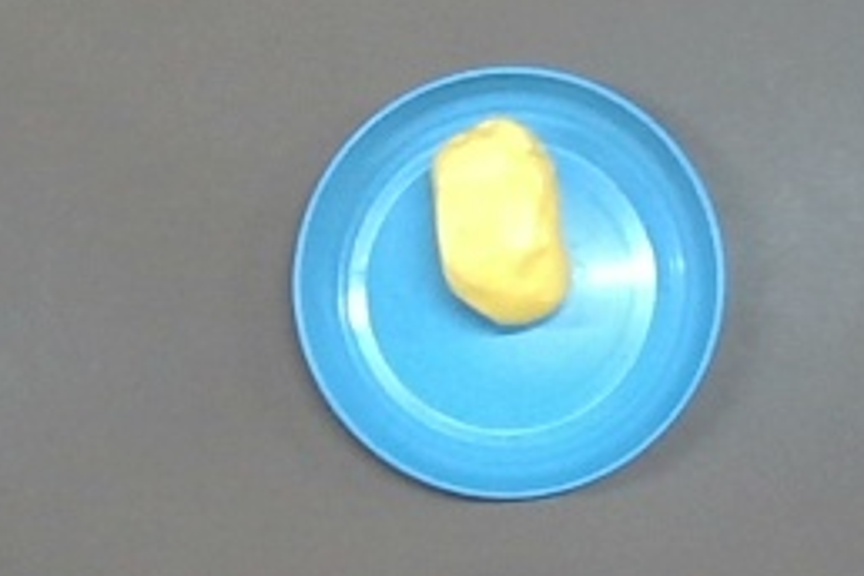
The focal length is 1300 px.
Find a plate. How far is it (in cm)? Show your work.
Pixel: (487, 410)
Opposite edges: (356, 437), (662, 131)
Size in the image = √((662 − 356)² + (437 − 131)²) = 433 px
Real size ≈ 19.8 cm
Depth = focal length × real size ÷ size in the image = 1300 × 19.8 ÷ 433 = 59.4 cm
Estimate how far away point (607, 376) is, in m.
0.60
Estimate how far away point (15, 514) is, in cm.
64.2
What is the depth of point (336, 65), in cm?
62.3
